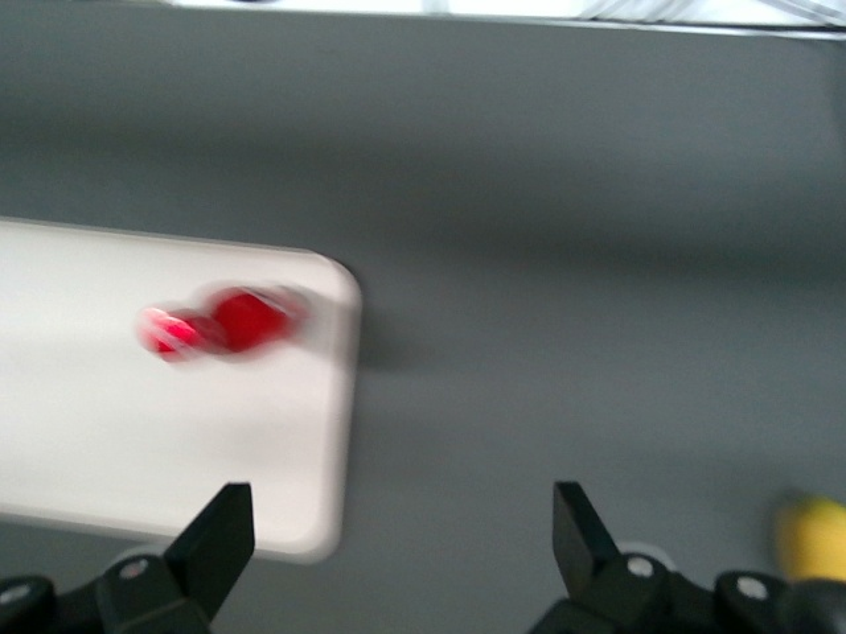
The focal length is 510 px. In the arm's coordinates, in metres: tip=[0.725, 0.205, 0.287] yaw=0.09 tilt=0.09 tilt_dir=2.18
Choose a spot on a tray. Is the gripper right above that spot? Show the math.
Tray: at (160, 451)
Going straight down, the gripper lands at: (435, 362)
Error right in the picture: about -0.250 m
Error up in the picture: about -0.077 m
Picture right, in the arm's axes = (cos(yaw), sin(yaw)) = (cos(0.09), sin(0.09)) = (0.996, 0.090)
Picture up, in the arm's axes = (-sin(yaw), cos(yaw)) = (-0.090, 0.996)
Move = error right * picture right + error up * picture up = -0.250 * (0.996, 0.090) + (-0.077) * (-0.090, 0.996) = (-0.242, -0.099) m
Target = tip + move = (0.725, 0.205) + (-0.242, -0.099) = (0.483, 0.106) m
Distance to move = sqrt((-0.242)^2 + (-0.099)^2) = 0.261 m
Lined up (within 0.02 m)? 0.261 >= 0.02, so no
